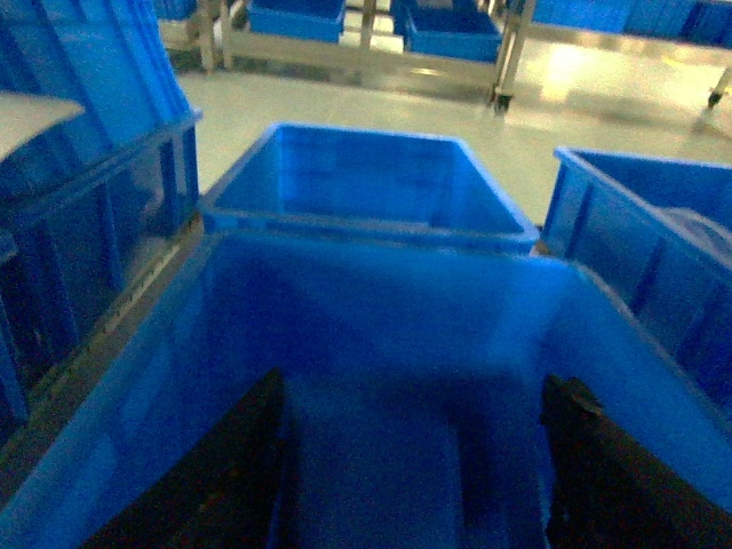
Q1. Please report the distance between the lens and pixel (182,111).
A1. 0.701 m.

Q2. pixel (661,326) vs pixel (376,212), which is further away
A2. Pixel (376,212).

Q3. depth of pixel (63,187)
A3. 0.415 m.

Q4. What's farther from the viewpoint: pixel (54,269) or pixel (615,197)?
A4. Pixel (615,197).

Q5. Pixel (70,36) — depth?
A5. 0.470 m.

Q6. Give the 3D distance separating pixel (70,36) and pixel (182,111).
A6. 0.231 m.

Q7. What's the length of the vector from pixel (63,187) to pixel (615,197)?
A7. 0.623 m.

